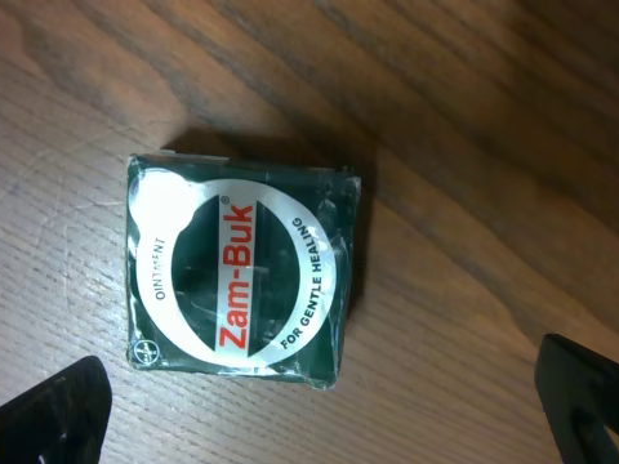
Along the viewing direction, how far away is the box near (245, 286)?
4.6 inches
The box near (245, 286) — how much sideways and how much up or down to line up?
left: 0.7 inches and up: 0.3 inches
